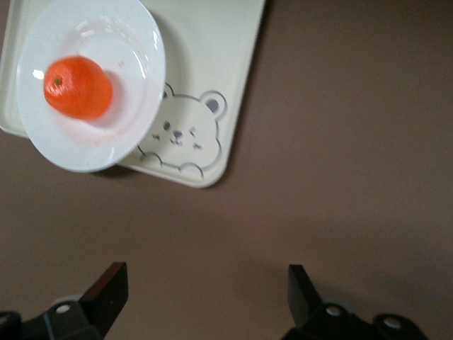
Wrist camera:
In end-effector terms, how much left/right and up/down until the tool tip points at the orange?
158 millimetres to the left and 138 millimetres up in the gripper's own frame.
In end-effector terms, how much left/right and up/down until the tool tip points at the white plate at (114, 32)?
133 millimetres to the left and 214 millimetres up in the gripper's own frame.
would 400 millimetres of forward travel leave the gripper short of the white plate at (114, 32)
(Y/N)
N.
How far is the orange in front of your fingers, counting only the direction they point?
164 millimetres forward.
